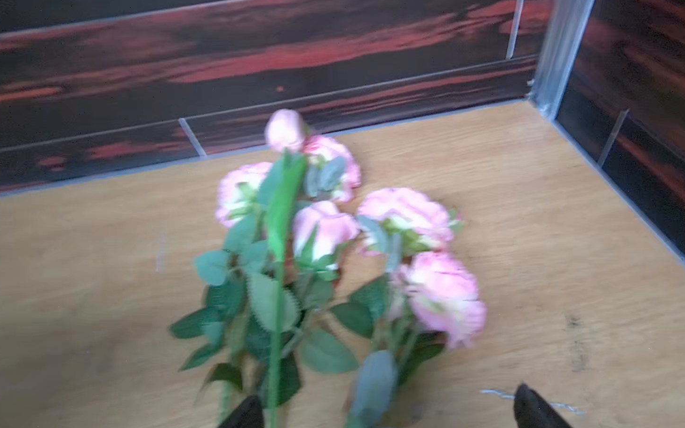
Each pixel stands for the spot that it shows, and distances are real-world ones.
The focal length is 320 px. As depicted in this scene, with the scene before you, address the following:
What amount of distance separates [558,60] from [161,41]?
0.489 m

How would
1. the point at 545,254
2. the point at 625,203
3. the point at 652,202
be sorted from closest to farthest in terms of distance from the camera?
the point at 545,254
the point at 625,203
the point at 652,202

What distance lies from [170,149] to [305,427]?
1.315 feet

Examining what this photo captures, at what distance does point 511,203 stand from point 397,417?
0.728 feet

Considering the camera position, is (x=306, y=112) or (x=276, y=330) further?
(x=306, y=112)

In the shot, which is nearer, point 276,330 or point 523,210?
point 276,330

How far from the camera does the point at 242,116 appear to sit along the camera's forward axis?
17.71 inches

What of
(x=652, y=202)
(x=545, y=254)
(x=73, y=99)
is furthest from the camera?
(x=73, y=99)

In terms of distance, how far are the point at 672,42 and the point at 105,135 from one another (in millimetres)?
653

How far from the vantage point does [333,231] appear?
27.1cm

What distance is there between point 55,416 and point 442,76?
1.621ft

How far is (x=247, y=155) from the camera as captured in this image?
442 mm

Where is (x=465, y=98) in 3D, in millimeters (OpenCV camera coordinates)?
(179, -155, 444)

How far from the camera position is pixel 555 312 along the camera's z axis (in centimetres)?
22.8

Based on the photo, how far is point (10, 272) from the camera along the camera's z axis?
367 mm

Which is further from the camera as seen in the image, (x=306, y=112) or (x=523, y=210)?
(x=306, y=112)

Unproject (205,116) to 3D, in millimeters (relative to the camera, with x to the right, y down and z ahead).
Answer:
(-176, -118, 448)

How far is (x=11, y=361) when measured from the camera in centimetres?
29.4

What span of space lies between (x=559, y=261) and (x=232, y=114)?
0.418 m

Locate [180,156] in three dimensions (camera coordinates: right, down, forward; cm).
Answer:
(-22.4, -7.4, 48.4)

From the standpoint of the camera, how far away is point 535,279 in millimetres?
250

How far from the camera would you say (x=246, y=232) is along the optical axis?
31.8 cm

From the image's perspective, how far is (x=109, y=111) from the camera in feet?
1.438
